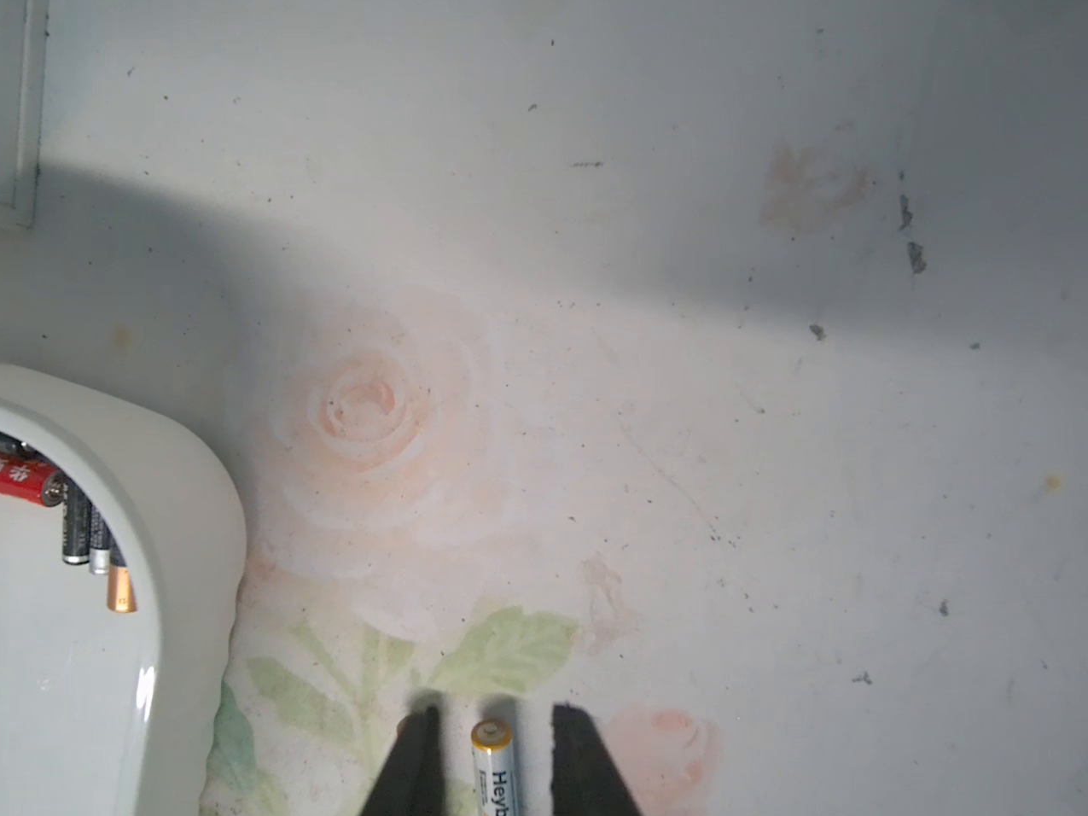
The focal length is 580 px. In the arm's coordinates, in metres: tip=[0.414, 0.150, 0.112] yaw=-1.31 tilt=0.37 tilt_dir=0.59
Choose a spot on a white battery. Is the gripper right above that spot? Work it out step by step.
White battery: at (497, 796)
Spot straight below the gripper: (517, 526)
Offset right in the picture ≈ -0.005 m
Offset up in the picture ≈ -0.084 m
Picture right, in the arm's axes = (cos(yaw), sin(yaw)) = (cos(-1.31), sin(-1.31)) = (0.258, -0.966)
Picture up, in the arm's axes = (-sin(yaw), cos(yaw)) = (0.966, 0.258)
Move = offset right × picture right + offset up × picture up = -0.005 × (0.258, -0.966) + (-0.084) × (0.966, 0.258) = (-0.082, -0.017) m
New position = tip + move = (0.414, 0.150) + (-0.082, -0.017) = (0.332, 0.133) m
Length of the move = √((-0.082)² + (-0.017)²) = 0.084 m
Lined up (within 0.02 m)? 0.084 ≥ 0.02, so no
